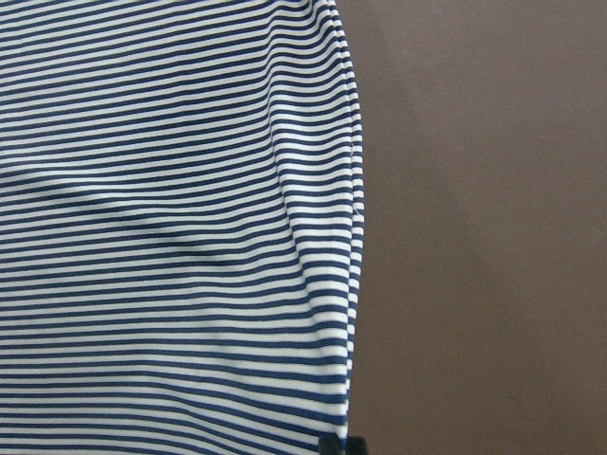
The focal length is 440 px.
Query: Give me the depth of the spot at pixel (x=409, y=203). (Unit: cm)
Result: 24.0 cm.
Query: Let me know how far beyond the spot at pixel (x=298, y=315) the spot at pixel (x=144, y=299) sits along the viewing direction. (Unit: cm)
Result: 3.4 cm.
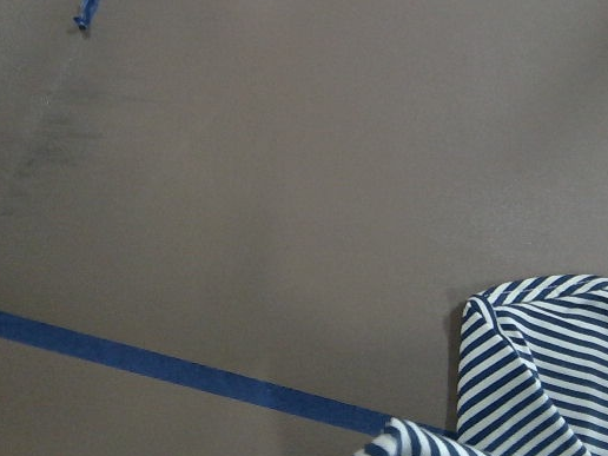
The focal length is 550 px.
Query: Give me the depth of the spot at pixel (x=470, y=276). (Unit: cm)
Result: 26.5 cm.
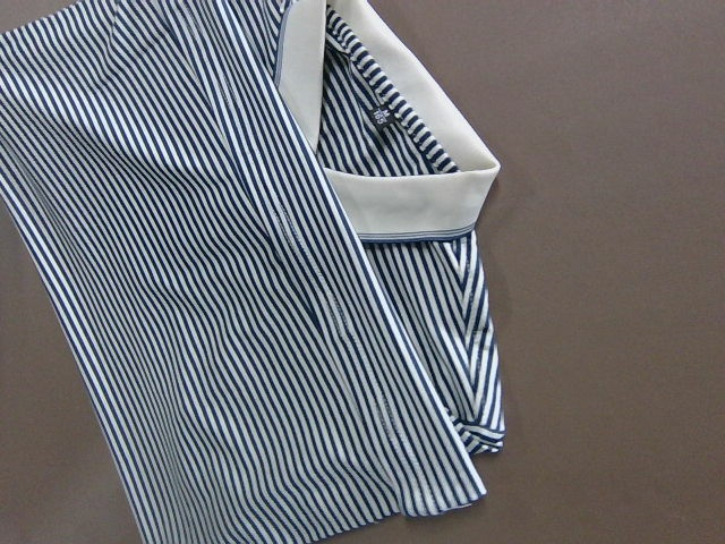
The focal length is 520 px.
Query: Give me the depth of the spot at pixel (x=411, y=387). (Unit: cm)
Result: 32.2 cm.
